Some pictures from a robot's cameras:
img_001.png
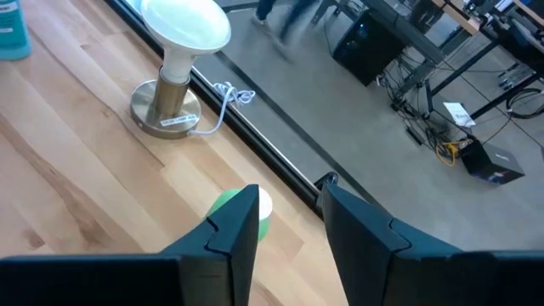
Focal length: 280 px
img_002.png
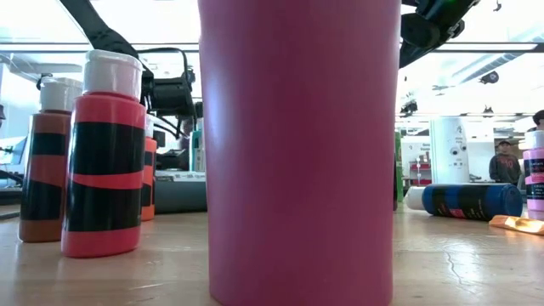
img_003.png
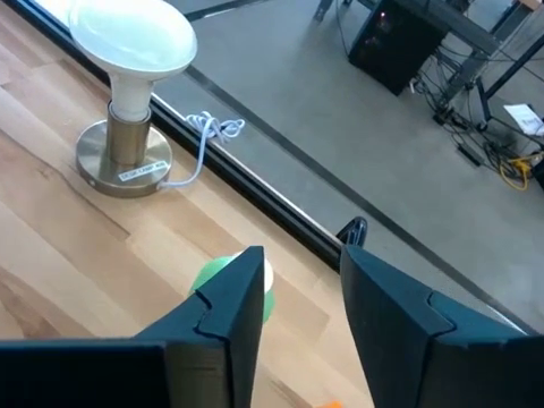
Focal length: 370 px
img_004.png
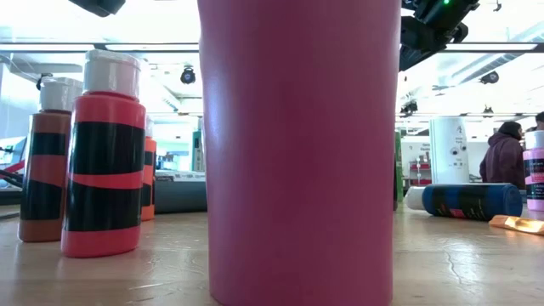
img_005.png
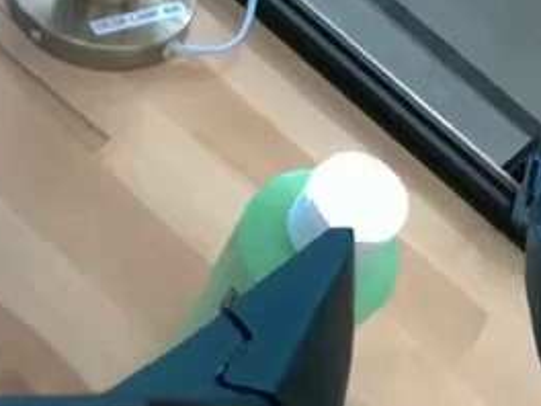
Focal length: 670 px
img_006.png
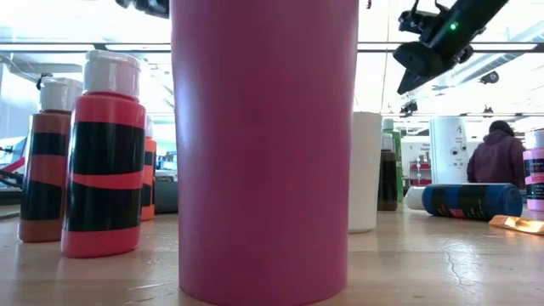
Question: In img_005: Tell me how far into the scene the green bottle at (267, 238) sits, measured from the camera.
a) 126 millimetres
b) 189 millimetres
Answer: b) 189 millimetres

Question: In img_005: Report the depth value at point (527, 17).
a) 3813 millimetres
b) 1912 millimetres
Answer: b) 1912 millimetres

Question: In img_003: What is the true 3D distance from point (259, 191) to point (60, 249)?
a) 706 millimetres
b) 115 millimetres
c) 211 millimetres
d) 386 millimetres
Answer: c) 211 millimetres

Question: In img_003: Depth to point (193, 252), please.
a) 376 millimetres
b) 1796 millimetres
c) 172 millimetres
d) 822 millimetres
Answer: a) 376 millimetres

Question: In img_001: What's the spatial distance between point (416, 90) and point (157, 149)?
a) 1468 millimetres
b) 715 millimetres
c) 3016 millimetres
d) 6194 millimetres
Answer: c) 3016 millimetres

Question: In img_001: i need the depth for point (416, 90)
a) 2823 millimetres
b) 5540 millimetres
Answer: a) 2823 millimetres

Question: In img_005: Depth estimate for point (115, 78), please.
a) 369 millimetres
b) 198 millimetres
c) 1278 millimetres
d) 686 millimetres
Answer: a) 369 millimetres

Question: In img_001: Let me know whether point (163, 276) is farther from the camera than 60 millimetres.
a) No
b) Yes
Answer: a) No

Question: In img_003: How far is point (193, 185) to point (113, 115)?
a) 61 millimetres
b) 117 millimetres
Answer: b) 117 millimetres

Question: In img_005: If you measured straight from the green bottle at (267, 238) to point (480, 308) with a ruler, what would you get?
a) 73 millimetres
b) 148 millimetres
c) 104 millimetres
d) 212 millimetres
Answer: d) 212 millimetres

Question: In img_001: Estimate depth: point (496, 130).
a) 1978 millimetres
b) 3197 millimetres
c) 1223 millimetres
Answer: b) 3197 millimetres

